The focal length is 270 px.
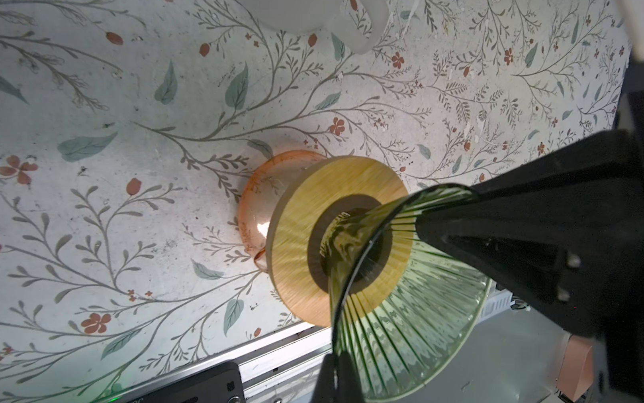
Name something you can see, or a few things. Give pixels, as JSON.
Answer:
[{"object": "white cup", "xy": [296, 4]}, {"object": "wooden ring", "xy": [296, 241]}]

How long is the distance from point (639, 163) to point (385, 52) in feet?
0.71

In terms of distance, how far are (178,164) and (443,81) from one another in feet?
0.90

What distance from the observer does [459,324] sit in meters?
0.14

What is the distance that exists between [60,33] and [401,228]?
0.717ft

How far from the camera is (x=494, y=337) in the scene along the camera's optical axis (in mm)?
474

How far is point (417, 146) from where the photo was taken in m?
0.30

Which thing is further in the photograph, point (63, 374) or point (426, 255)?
point (63, 374)

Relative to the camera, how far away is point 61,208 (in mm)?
178

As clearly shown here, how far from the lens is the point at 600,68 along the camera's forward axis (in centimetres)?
44.1

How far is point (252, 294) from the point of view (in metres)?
0.25

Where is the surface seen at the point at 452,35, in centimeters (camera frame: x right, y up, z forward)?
(14.1, 16.5, 28.8)

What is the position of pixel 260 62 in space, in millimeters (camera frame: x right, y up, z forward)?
(-46, 98, 212)

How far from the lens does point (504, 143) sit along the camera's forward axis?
367 mm

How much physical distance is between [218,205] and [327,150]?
0.346ft

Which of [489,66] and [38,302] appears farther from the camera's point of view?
[489,66]

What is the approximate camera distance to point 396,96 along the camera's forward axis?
273 millimetres

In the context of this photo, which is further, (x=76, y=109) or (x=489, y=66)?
(x=489, y=66)
